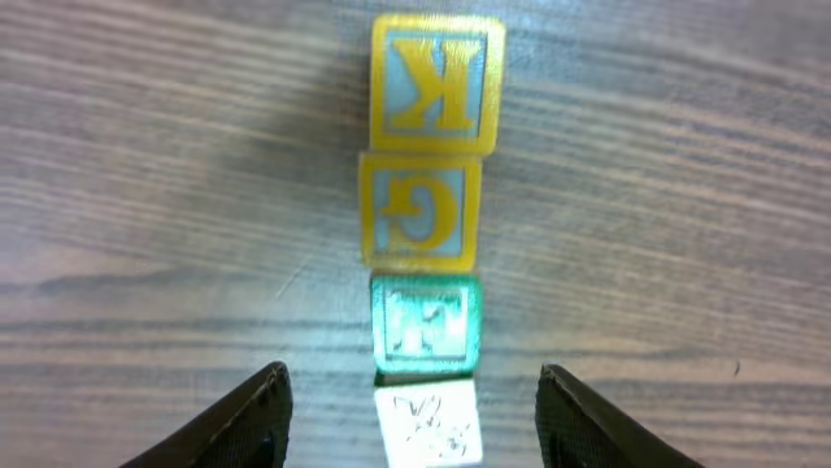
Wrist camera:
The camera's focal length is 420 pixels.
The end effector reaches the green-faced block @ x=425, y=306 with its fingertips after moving 0 centimetres right, 1 centimetre up and 2 centimetres forward.
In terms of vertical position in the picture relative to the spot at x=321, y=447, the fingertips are further up.
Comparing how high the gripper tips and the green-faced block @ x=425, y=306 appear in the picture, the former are lower.
